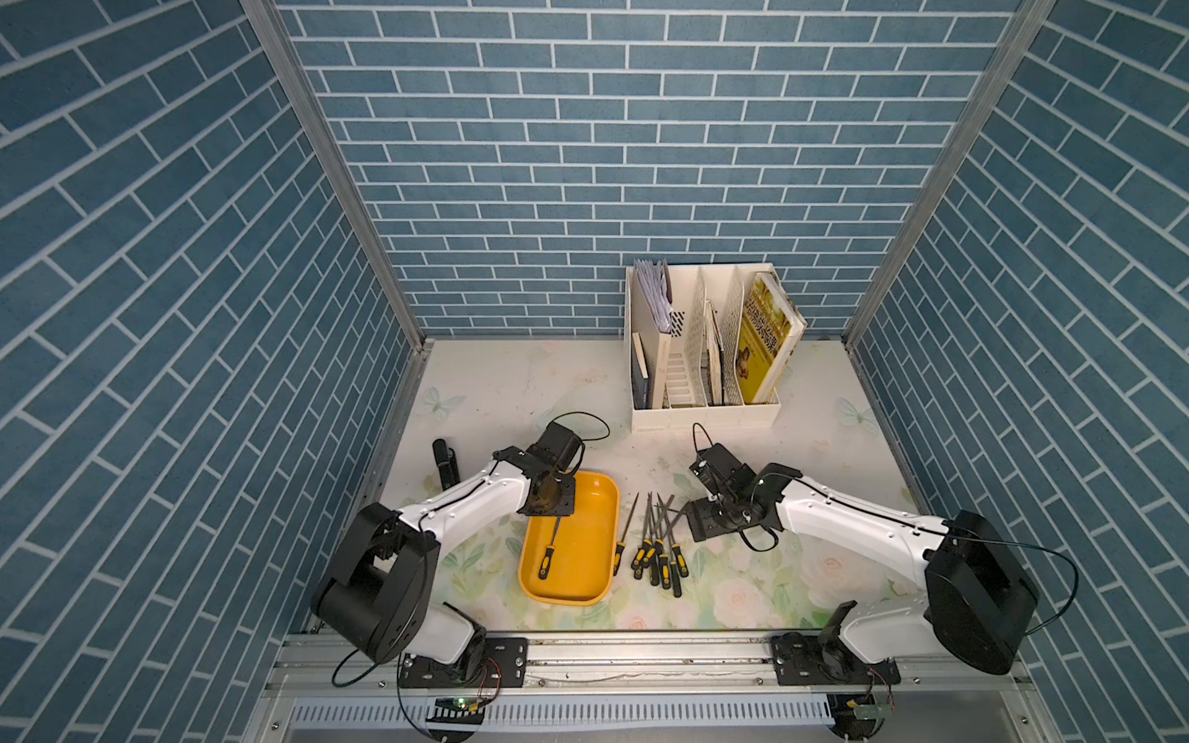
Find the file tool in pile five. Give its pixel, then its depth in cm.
(674, 575), 83.7 cm
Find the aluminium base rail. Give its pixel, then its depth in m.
(674, 679), 0.742 m
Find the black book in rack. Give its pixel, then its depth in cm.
(642, 387), 93.3 cm
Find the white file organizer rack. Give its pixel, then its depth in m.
(707, 351), 0.934 m
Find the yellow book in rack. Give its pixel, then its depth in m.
(772, 329), 0.941 m
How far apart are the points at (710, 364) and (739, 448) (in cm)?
20.4
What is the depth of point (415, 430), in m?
1.051
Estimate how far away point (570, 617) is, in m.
0.799
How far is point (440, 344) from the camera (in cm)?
122.6
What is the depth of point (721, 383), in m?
1.006
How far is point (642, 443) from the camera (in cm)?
103.0
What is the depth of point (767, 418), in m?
1.033
